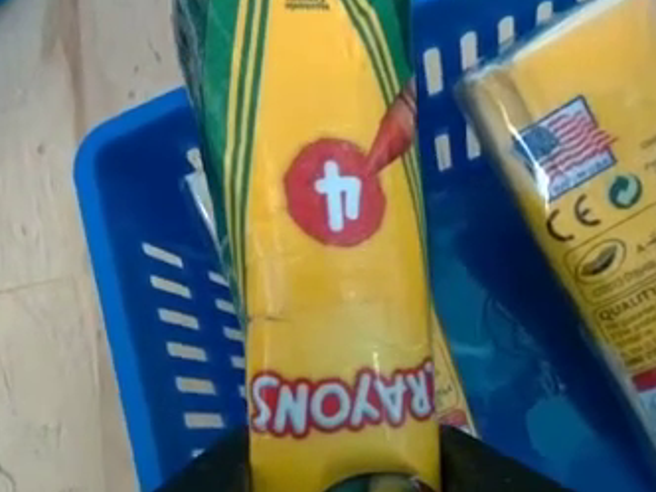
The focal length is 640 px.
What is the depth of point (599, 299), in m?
0.11
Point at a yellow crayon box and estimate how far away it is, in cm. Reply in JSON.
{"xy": [334, 279], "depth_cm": 9.0}
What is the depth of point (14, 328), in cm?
18.8
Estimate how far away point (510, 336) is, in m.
0.15
